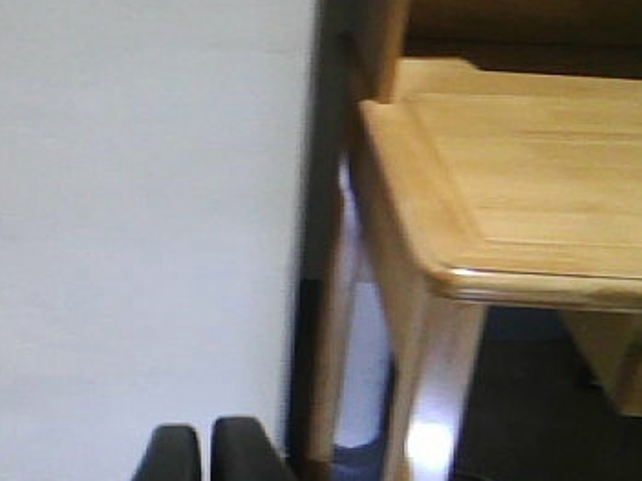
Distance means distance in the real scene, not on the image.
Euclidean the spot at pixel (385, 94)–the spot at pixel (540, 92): 16.0 cm
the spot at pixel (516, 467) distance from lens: 153.0 cm
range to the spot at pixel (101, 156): 83.2 cm
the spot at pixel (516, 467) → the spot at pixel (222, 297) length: 80.4 cm
